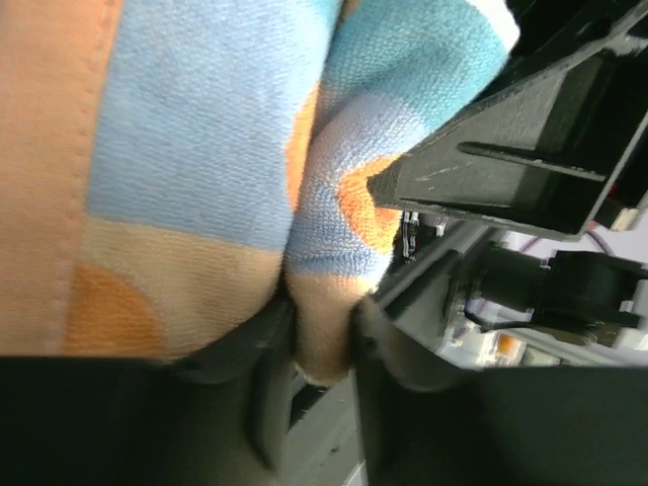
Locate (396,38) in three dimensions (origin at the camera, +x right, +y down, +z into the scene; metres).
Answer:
(0.018, -0.053, 0.099)

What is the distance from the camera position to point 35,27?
0.065 meters

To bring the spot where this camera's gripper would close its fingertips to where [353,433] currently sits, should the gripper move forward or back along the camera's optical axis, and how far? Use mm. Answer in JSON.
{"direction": "forward", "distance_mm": 131}

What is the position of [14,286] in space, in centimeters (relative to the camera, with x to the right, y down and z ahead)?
(-5.8, 0.7, 7.2)

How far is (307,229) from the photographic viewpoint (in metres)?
0.118

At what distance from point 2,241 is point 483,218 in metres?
0.131

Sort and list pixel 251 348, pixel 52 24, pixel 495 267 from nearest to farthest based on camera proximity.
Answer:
pixel 52 24, pixel 251 348, pixel 495 267

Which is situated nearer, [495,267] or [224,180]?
[224,180]

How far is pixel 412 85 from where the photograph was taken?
10.2cm

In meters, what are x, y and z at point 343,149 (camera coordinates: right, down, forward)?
(0.005, -0.026, 0.107)

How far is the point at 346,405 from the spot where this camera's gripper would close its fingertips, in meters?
0.134

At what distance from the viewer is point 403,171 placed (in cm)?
12.7

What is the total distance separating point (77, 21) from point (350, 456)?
29.8 cm

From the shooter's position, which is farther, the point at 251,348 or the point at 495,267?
the point at 495,267

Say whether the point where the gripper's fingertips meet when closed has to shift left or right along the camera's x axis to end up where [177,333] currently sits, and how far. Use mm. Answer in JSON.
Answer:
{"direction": "left", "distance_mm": 36}

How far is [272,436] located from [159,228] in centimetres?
5.7

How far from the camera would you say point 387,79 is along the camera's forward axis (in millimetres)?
104

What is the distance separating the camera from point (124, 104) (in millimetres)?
76

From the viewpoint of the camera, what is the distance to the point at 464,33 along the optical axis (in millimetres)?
99

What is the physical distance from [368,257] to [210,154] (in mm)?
55

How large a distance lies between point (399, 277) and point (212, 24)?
0.228 meters

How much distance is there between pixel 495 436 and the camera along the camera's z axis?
31 millimetres

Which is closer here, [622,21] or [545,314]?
[622,21]

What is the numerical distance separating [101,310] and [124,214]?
22 mm

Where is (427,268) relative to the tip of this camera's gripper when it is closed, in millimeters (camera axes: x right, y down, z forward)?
(92, 0, 199)

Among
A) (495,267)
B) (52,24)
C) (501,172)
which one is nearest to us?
(52,24)

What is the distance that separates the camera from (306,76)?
0.099 m
